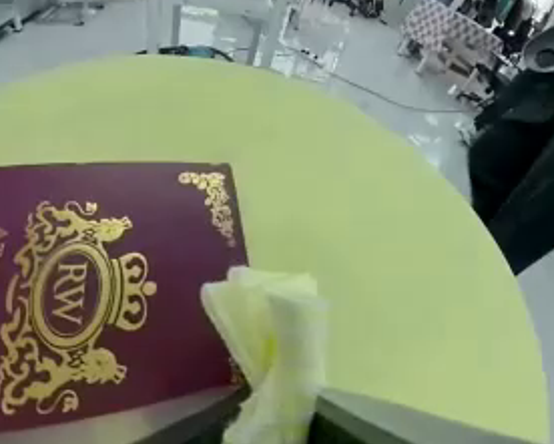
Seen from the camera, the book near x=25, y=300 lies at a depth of 4.1 in.
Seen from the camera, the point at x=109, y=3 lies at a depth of 87.2 in.
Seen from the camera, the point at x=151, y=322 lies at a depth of 4.5 in.
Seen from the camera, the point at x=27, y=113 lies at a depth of 8.8 in.
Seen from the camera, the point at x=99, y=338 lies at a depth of 4.1 in.
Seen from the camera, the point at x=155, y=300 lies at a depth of 4.8 in.
